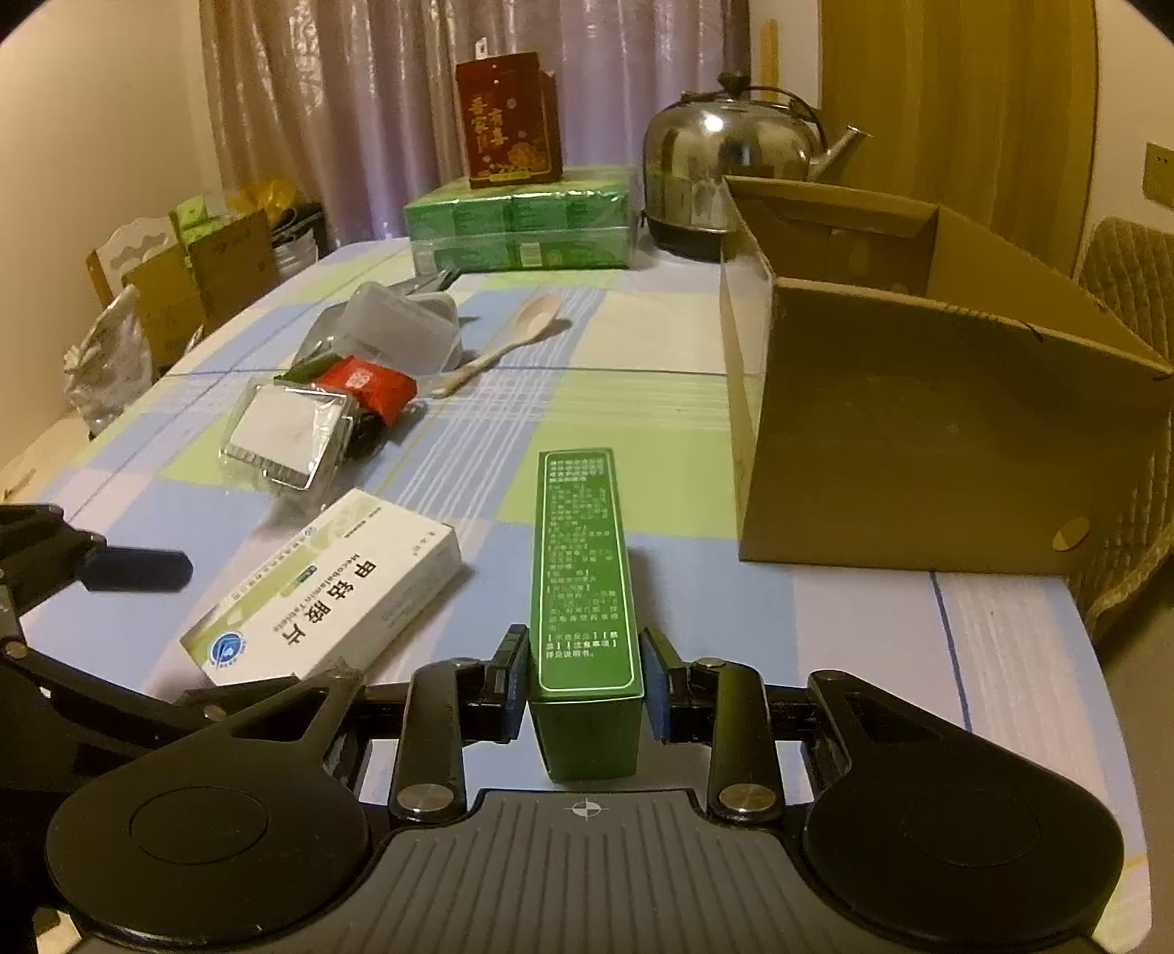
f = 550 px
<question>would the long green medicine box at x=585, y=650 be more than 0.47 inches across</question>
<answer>Yep</answer>
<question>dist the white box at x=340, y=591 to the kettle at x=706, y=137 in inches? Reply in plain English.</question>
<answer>About 23.8 inches, straight-line.</answer>
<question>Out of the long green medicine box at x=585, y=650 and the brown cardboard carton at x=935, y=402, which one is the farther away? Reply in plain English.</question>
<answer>The brown cardboard carton, by depth.</answer>
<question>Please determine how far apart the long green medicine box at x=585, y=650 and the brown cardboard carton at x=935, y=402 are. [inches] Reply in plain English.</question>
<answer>Around 6.1 inches, point to point.</answer>
